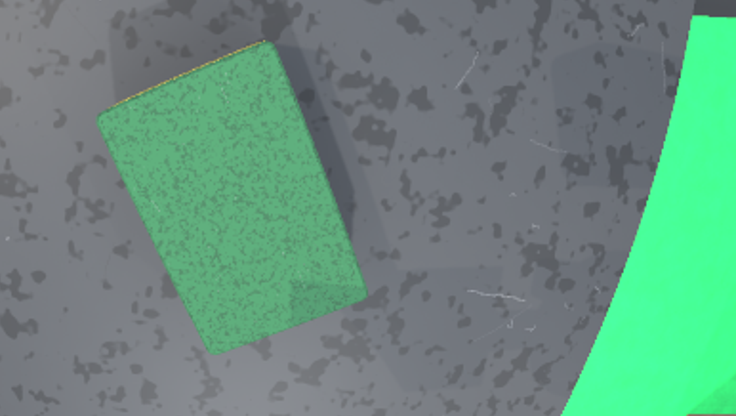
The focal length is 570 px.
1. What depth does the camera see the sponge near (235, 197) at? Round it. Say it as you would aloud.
nineteen centimetres
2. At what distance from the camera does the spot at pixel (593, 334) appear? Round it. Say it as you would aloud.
twenty-eight centimetres
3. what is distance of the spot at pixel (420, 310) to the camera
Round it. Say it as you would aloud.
twenty-six centimetres
